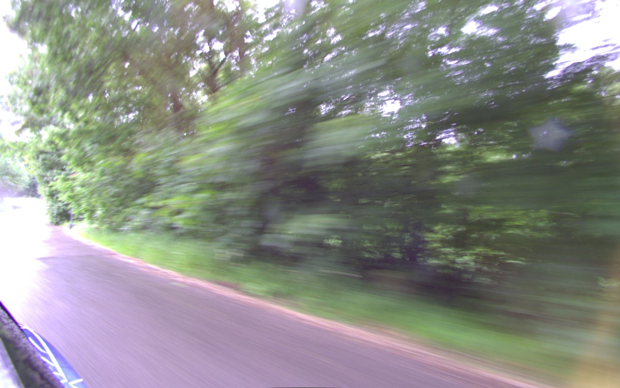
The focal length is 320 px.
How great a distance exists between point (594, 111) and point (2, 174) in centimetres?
5559

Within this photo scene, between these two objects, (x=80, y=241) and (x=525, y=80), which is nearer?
(x=525, y=80)

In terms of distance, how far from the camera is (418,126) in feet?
11.3

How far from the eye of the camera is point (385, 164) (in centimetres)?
557

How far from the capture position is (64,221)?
19.1 meters

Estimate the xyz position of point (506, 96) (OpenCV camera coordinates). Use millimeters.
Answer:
(1604, -744, 2571)

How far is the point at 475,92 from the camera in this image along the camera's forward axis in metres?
2.71

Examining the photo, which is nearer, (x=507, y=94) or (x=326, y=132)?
(x=507, y=94)

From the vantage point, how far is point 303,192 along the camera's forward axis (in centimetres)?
548

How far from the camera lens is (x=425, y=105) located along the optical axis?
3.08 metres

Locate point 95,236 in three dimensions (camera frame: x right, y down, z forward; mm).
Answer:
(-8396, 1674, 12875)

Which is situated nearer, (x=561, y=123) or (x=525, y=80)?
(x=525, y=80)

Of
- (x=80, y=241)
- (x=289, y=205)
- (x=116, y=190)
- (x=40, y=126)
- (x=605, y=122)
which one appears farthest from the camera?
(x=40, y=126)

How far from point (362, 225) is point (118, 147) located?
481 inches

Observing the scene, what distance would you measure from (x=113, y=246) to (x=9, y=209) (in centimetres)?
4989

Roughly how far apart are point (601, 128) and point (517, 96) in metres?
1.95

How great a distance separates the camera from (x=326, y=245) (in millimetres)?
7979

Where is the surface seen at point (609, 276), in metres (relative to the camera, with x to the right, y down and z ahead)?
(8.45, 2.26, 8.96)

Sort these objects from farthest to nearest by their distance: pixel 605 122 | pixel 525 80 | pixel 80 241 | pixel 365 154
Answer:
pixel 80 241 > pixel 605 122 > pixel 365 154 > pixel 525 80

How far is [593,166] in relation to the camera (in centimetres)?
886

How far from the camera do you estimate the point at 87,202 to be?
1190cm

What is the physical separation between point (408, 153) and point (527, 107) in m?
4.32

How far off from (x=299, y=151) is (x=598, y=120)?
11.7 ft
